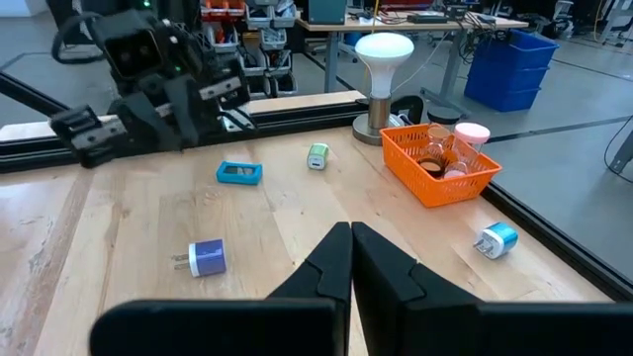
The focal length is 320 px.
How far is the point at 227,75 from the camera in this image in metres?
0.34

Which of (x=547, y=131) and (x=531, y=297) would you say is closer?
(x=531, y=297)

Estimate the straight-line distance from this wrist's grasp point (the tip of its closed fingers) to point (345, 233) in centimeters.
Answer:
1.5

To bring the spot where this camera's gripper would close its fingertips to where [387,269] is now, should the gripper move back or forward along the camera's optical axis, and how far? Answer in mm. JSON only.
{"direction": "back", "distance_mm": 39}

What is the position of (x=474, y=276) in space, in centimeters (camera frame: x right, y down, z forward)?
(17.3, 10.8, 35.2)

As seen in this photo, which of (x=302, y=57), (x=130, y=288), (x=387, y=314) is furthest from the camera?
(x=302, y=57)

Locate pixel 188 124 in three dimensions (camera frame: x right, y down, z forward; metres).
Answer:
(-0.118, -0.050, 0.291)

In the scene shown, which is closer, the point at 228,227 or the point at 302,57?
the point at 228,227

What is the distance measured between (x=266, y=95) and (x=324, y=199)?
1867 millimetres

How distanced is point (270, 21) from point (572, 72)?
4047 millimetres

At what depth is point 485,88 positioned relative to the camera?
9.698 ft

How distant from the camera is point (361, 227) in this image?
3.94 inches

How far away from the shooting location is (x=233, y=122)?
23.20 inches

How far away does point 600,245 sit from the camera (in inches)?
60.93

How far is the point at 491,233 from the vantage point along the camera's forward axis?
36.3 cm

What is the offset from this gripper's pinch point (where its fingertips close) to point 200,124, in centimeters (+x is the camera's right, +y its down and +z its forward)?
(-12.8, -7.4, 21.1)

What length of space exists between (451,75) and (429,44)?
1717 mm

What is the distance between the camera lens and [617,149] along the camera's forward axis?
235.1 cm

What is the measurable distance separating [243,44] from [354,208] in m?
1.89

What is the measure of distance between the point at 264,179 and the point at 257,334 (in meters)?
0.46

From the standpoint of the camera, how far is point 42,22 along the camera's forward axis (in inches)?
182.02

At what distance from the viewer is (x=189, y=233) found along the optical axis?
38.9 centimetres

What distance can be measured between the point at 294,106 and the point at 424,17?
2046mm

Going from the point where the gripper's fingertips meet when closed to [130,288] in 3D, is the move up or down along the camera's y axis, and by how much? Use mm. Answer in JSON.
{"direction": "down", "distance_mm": 92}

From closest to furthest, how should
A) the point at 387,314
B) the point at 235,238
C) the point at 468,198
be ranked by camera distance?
the point at 387,314
the point at 235,238
the point at 468,198

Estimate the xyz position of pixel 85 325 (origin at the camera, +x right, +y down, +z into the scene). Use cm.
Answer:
(-21.2, 13.4, 28.9)

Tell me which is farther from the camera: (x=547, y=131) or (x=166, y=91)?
(x=547, y=131)
